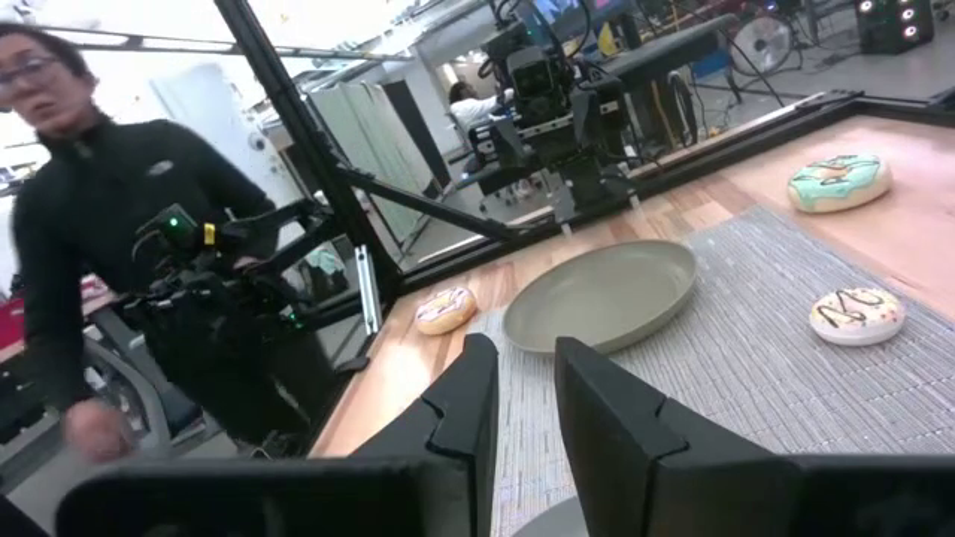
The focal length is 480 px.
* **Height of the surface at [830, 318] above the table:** 2.3 centimetres.
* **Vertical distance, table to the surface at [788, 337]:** 0.0 centimetres.
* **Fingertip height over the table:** 19.9 centimetres.
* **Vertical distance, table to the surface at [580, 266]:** 1.5 centimetres.
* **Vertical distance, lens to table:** 25.6 centimetres.
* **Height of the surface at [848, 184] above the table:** 2.6 centimetres.
